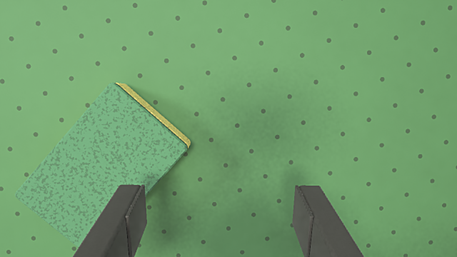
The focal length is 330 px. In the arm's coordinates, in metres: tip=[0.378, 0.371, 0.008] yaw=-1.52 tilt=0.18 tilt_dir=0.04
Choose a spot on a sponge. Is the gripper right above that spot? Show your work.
Sponge: at (101, 160)
Spot straight below the gripper: (220, 174)
Gap right in the image ≈ -0.075 m
Gap up in the image ≈ 0.016 m
Image right, in the arm's axes = (cos(yaw), sin(yaw)) = (cos(-1.52), sin(-1.52)) = (0.051, -0.999)
Image up, in the arm's axes = (-sin(yaw), cos(yaw)) = (0.999, 0.051)
Move = gap right × image right + gap up × image up = -0.075 × (0.051, -0.999) + 0.016 × (0.999, 0.051) = (0.012, 0.076) m
Goal = tip + move = (0.378, 0.371) + (0.012, 0.076) = (0.390, 0.447) m
Length of the move = √(0.012² + 0.076²) = 0.077 m
Lined up (within 0.02 m)? 0.077 ≥ 0.02, so no
